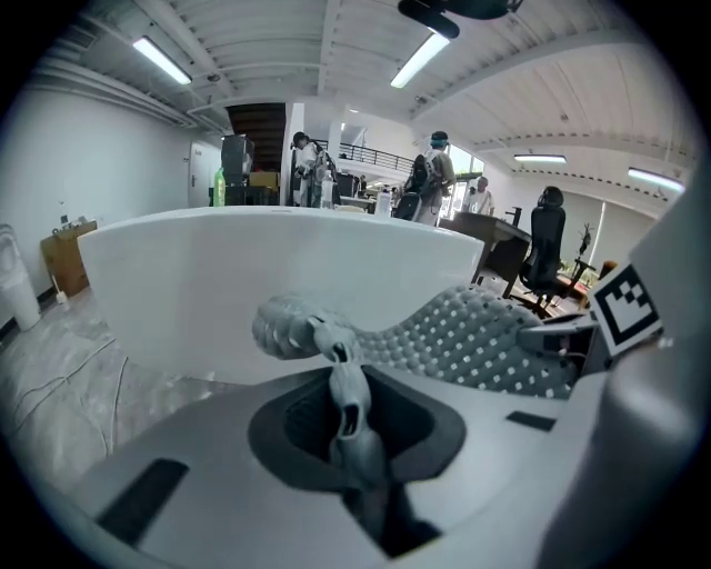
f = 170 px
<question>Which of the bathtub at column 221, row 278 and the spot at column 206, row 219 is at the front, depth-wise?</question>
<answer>spot at column 206, row 219</answer>
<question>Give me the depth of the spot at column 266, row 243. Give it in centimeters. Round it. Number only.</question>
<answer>32</answer>
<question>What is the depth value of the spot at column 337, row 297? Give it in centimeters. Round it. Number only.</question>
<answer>40</answer>
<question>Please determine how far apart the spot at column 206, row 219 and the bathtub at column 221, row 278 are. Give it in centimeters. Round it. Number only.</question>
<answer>13</answer>
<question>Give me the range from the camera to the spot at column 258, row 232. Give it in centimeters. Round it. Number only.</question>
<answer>30</answer>
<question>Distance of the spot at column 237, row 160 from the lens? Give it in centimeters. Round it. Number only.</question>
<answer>239</answer>
